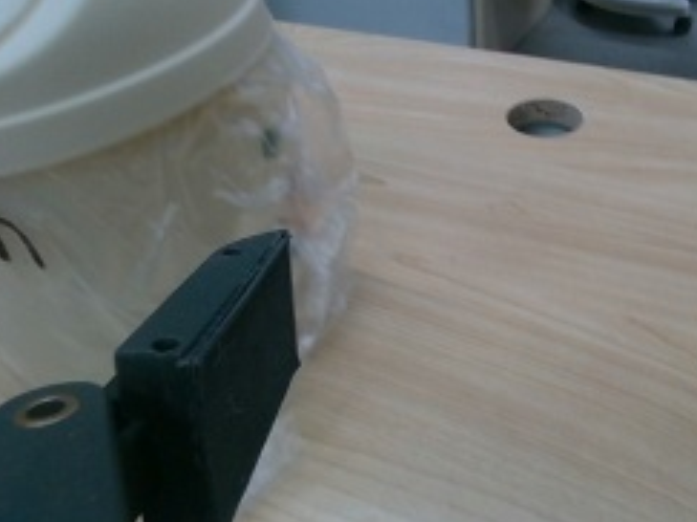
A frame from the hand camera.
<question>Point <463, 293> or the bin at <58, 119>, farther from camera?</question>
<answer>point <463, 293></answer>
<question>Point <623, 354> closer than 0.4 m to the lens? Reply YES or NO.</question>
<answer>YES</answer>
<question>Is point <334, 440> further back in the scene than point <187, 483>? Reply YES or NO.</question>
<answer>YES</answer>
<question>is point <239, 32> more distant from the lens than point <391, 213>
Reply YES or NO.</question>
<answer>NO</answer>
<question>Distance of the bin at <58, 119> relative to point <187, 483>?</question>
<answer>0.127 m</answer>
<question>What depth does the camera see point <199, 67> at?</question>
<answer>0.183 m</answer>
